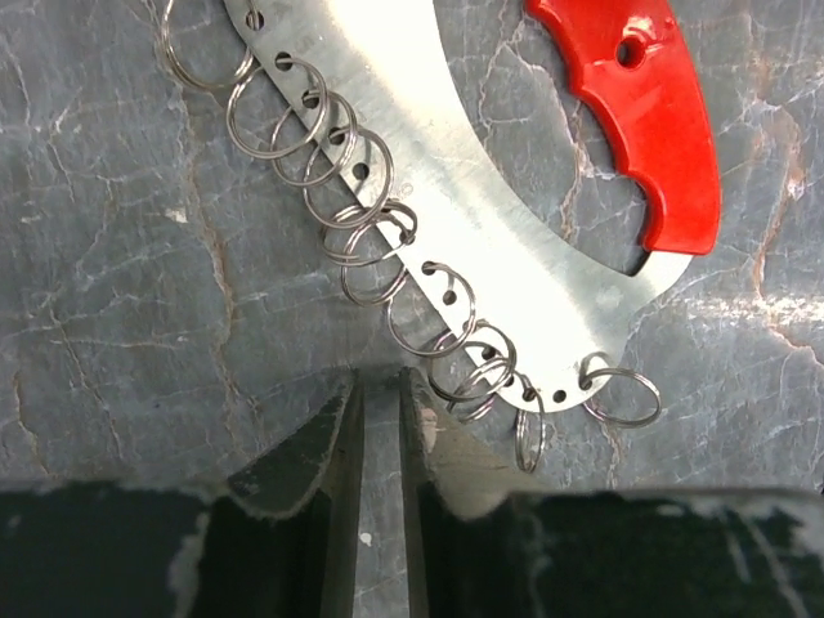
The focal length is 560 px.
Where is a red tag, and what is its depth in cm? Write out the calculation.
Pixel: (632, 116)
Edge pixels: (604, 133), (700, 85)
Span in the image = √((700 - 604)² + (133 - 85)²) = 107 px
Actual span ≈ 2.7 cm
Distance from the camera = focal length × actual span / span in the image = 560 × 2.7 / 107 = 14.1 cm
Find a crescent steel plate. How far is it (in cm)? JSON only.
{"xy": [475, 193], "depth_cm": 14.3}
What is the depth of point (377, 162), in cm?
13.7
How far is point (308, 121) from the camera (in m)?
0.132
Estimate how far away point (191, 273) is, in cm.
13.7
